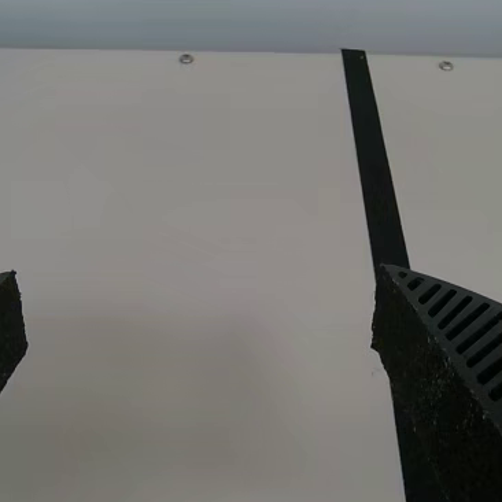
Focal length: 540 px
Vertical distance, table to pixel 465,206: 0.0 inches
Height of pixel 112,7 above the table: 0.8 inches
